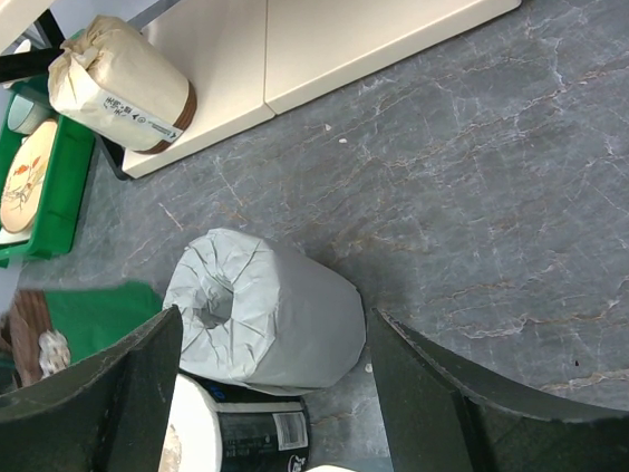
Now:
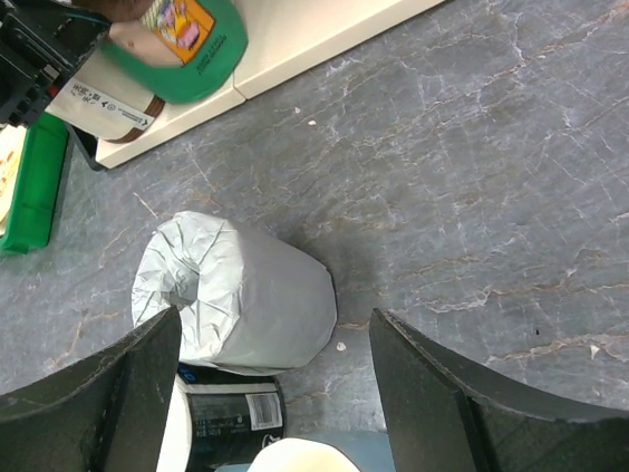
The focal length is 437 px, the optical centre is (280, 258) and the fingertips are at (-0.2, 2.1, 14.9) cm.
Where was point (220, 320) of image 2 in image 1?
[254, 341]
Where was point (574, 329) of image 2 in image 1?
[616, 363]
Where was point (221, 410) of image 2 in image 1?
[249, 429]
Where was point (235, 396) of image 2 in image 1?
[263, 415]
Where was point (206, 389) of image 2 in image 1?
[235, 408]
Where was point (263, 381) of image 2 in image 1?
[290, 400]
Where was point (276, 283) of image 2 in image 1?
[309, 305]
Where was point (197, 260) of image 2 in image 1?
[232, 279]
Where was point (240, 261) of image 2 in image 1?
[276, 282]
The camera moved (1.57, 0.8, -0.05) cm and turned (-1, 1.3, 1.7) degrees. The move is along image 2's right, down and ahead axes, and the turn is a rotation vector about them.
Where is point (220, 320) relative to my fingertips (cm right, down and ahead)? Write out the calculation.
In image 1: (254, 341)
Lens distortion: small
Without the rotation = (254, 341) rotated by (1, -1.3, -1.7) degrees = (246, 334)
Shift in x = 246 - 220 = 26 px
Pixels from centre = 246 - 280 = -34 px
Depth = (focal length * move right - pixels from centre * move ahead) / shift = (437 * 1.57 - (-34) * (-0.05)) / 26 = (686.09 - 1.7) / 26 = 684.39 / 26 = 26.3 cm
Right of the camera = (x - centre x) * depth / focal length = (220 - 280) * 26.3 / 437 = -3.6 cm
Down from the camera = (y - centre y) * depth / focal length = (320 - 258) * 26.3 / 437 = 3.7 cm
Offset = (right, down, depth) - fingertips = (-3.6, 3.7, 26.3) - (-0.2, 2.1, 14.9) = (-3.4, 1.6, 11.4) cm
Would the fingertips close on that exact spot? no
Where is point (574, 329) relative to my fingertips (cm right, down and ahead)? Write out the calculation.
In image 1: (616, 363)
Lens distortion: small
Without the rotation = (616, 363) rotated by (1, -1.3, -1.7) degrees = (602, 344)
Shift in x = 602 - 574 = 28 px
Pixels from centre = 602 - 280 = 322 px
Depth = (focal length * move right - pixels from centre * move ahead) / shift = (437 * 1.57 - 322 * (-0.05)) / 28 = (686.09 - (-16.1)) / 28 = 702.19 / 28 = 25.1 cm
Right of the camera ≈ 17.2 cm
Down from the camera ≈ 4.1 cm
Offset = (right, down, depth) - fingertips = (17.2, 4.1, 25.1) - (-0.2, 2.1, 14.9) = (17.4, 2.0, 10.2) cm
Would the fingertips close on that exact spot? no
